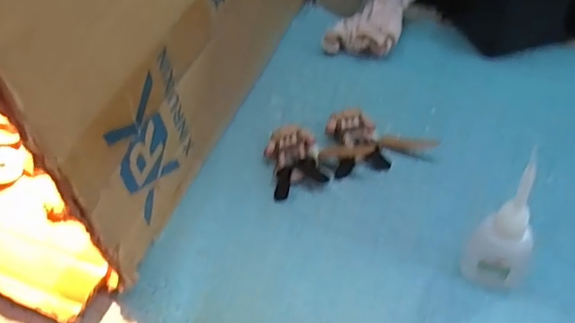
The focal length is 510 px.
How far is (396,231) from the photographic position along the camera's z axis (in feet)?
1.091

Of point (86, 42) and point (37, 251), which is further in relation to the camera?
point (37, 251)

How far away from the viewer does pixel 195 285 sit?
319 mm

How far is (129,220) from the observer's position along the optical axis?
0.297 metres

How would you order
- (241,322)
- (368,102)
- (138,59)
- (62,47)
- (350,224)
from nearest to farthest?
(62,47)
(138,59)
(241,322)
(350,224)
(368,102)

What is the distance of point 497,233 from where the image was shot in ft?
0.883

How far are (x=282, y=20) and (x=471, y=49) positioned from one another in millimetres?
166

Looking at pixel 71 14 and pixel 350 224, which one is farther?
pixel 350 224

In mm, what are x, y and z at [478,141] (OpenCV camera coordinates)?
(138, -15, 372)

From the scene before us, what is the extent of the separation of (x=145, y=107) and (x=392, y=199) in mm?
172

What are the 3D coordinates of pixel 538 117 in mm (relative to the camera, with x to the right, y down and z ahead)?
(187, -33, 383)

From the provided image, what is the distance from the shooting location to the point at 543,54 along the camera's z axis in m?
0.425

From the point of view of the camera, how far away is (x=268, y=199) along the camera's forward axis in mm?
357

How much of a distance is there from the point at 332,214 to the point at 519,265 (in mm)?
117

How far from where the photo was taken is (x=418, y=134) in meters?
0.385

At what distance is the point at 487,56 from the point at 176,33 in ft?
0.884

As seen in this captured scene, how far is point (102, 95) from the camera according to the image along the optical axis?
9.63 inches

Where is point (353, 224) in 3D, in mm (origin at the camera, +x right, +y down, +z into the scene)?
(44, 41, 338)

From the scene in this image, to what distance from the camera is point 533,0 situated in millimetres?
408

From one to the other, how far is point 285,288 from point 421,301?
3.17 inches

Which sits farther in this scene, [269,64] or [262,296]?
[269,64]

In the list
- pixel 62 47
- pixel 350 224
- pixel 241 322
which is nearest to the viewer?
pixel 62 47

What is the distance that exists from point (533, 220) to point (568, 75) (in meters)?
0.148
